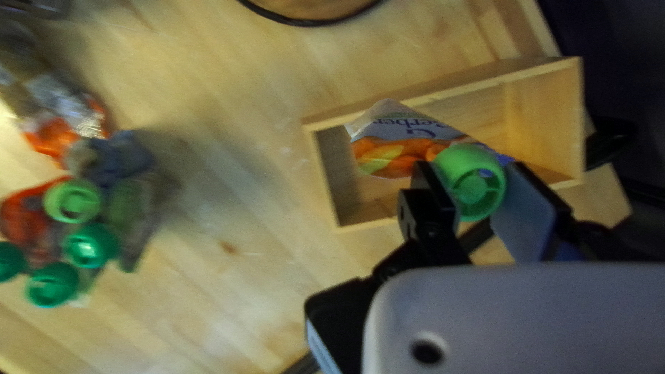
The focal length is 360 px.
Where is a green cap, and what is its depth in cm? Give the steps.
Position in the image: (469, 166)
Edges: (458, 144), (491, 213)
Size in the image = √((491 − 458)² + (213 − 144)²) = 76 px
Physical size ≈ 3.3 cm
Distance from the camera = focal length × physical size / size in the image = 360 × 3.3 / 76 = 15.6 cm
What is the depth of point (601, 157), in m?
0.46
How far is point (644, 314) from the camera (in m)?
0.07
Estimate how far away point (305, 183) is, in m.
0.44
